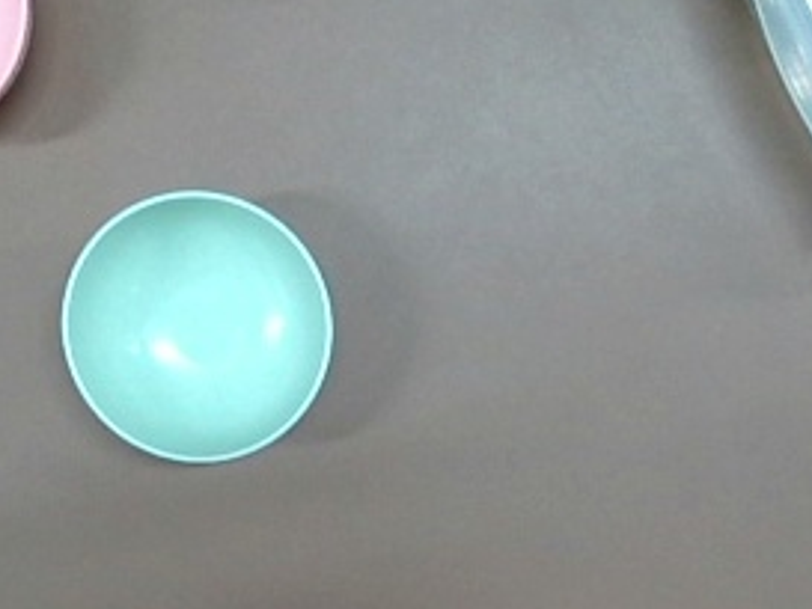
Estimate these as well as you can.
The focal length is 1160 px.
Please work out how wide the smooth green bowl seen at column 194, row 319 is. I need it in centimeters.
13.8

